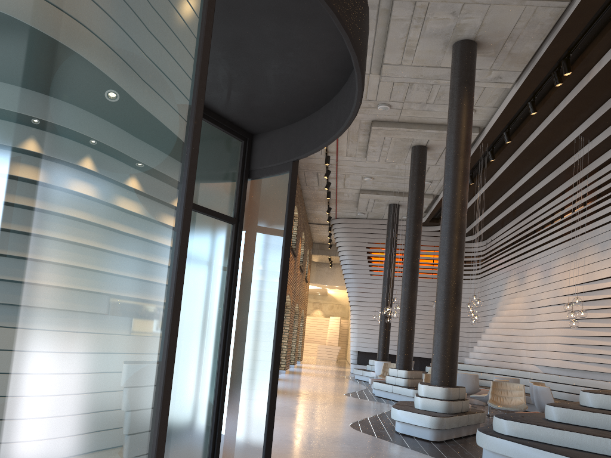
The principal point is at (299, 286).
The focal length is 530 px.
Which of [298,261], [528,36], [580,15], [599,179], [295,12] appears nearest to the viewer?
[295,12]

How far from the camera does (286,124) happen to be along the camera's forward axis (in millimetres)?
3764

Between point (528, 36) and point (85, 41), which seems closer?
point (85, 41)

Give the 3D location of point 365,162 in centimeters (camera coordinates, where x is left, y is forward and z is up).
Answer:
(-181, 1441, 338)

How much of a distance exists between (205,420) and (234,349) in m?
0.54

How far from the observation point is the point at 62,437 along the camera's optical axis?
1231 mm

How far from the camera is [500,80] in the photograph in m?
9.21

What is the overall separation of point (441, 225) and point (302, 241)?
533 inches

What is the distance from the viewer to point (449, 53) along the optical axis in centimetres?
854

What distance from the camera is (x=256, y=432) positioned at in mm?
3643

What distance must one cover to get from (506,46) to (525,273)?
766 centimetres

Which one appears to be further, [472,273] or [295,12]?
[472,273]

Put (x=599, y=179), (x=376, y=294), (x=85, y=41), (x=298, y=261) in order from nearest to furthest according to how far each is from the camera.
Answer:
(x=85, y=41), (x=599, y=179), (x=298, y=261), (x=376, y=294)

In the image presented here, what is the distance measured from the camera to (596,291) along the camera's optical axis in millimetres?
10519

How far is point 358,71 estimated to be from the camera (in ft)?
7.87

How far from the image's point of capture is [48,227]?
123 centimetres

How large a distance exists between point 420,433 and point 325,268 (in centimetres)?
2692

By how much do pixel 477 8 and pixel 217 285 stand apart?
6.09 metres

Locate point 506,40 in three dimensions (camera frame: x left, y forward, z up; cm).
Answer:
(-316, 803, 375)

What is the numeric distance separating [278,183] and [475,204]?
13.6 meters

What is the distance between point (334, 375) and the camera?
1874cm

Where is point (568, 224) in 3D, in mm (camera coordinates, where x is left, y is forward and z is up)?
(-6130, 11965, 1396)

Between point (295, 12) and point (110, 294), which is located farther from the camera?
point (295, 12)
